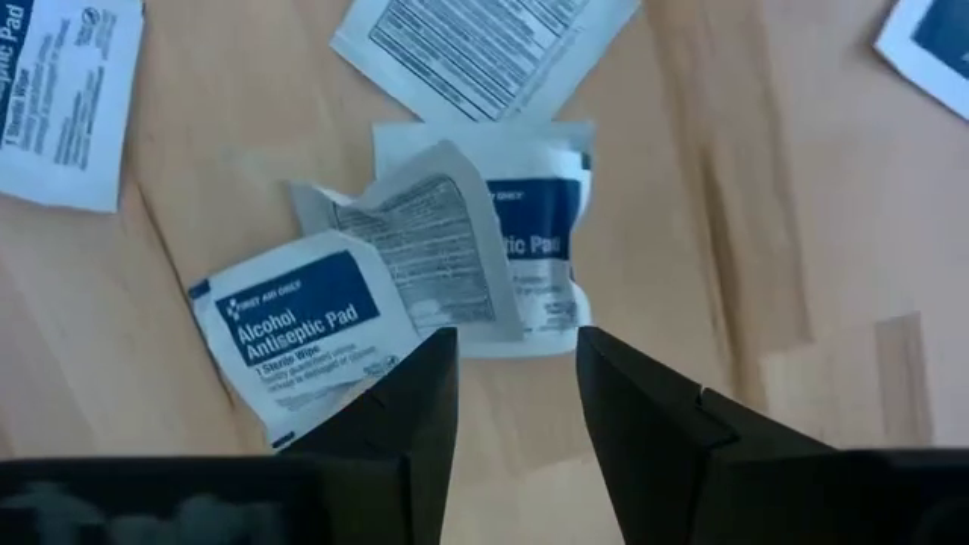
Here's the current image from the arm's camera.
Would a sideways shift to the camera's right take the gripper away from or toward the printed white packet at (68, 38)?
Away from
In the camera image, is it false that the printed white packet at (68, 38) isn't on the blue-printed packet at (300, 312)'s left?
Yes
